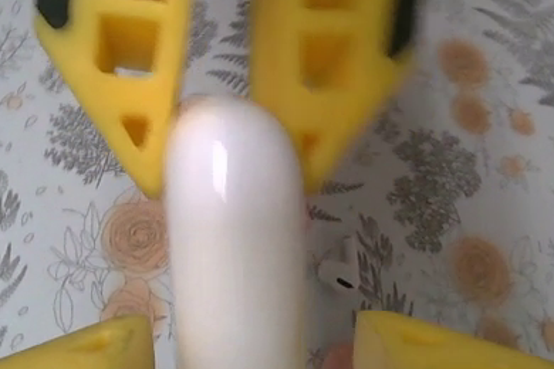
Robot, is the charging case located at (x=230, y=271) under 27 millimetres from your finger tips?
Yes
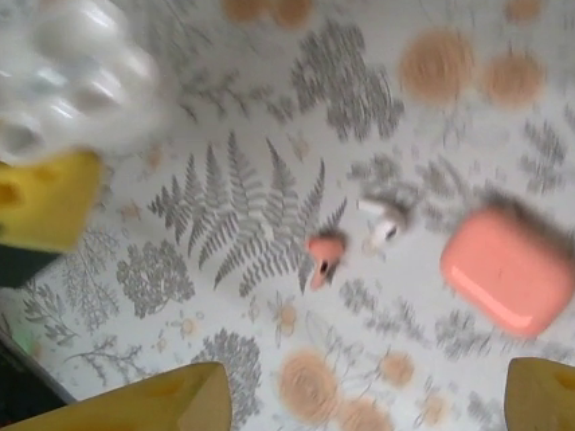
Robot, is the pink case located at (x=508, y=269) under 70 millimetres from your finger tips?
No
